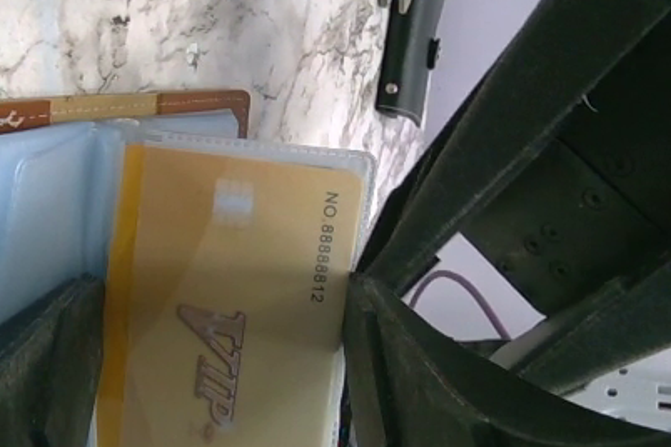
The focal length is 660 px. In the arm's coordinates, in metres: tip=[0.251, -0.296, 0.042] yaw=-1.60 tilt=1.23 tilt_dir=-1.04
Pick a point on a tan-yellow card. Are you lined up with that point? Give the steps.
Tan-yellow card: at (234, 247)
Spot straight below the gripper: (219, 292)
Gap right in the picture ≈ 0.001 m
Gap up in the picture ≈ 0.011 m
Picture right, in the arm's axes = (cos(yaw), sin(yaw)) = (cos(-1.60), sin(-1.60)) = (-0.029, -1.000)
Picture up, in the arm's axes = (-sin(yaw), cos(yaw)) = (1.000, -0.029)
Move = gap right × picture right + gap up × picture up = 0.001 × (-0.029, -1.000) + 0.011 × (1.000, -0.029) = (0.011, -0.001) m
New position = tip + move = (0.251, -0.296) + (0.011, -0.001) = (0.262, -0.297) m
Distance to move = √(0.011² + (-0.001)²) = 0.011 m
Lined up (within 0.02 m)? 0.011 < 0.02, so yes
